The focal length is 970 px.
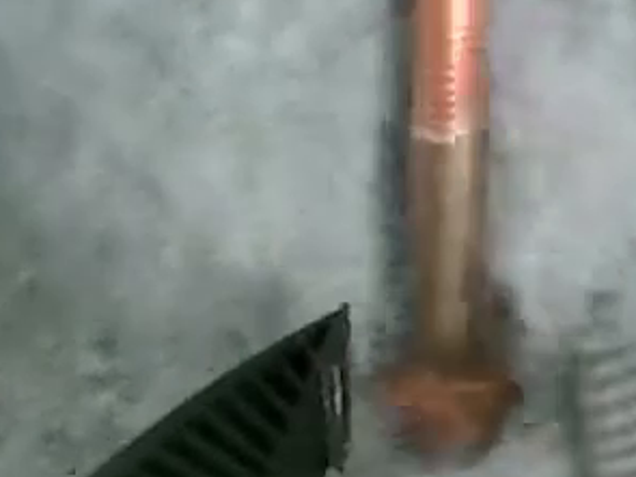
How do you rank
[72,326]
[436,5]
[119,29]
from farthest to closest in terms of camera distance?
[72,326] > [119,29] > [436,5]

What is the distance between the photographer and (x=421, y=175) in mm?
141

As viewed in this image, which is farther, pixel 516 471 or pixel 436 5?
pixel 516 471

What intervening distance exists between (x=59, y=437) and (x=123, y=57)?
0.077m

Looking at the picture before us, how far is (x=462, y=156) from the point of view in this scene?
137mm

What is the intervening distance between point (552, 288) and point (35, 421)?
103 mm

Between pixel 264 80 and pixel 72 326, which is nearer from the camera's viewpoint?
pixel 264 80

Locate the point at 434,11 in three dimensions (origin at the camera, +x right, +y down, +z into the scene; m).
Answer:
(0.016, -0.031, 0.130)

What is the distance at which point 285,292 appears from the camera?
160mm

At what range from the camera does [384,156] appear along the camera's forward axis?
0.145 metres

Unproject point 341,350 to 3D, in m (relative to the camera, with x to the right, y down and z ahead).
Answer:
(0.003, 0.015, 0.130)

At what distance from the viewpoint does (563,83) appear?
132mm

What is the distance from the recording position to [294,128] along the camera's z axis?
0.487 ft

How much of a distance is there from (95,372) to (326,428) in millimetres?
69

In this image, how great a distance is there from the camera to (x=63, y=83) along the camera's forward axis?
6.26 inches

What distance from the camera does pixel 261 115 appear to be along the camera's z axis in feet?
0.490

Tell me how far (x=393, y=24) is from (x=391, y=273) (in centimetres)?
3.9

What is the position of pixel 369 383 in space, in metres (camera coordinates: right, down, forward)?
(0.009, 0.024, 0.162)

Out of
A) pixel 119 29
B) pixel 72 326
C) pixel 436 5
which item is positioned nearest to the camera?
pixel 436 5

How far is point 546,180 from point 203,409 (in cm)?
5.9

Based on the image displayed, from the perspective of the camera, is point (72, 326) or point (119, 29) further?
point (72, 326)

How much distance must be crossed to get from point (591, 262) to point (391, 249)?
0.031 metres

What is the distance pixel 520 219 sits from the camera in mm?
142
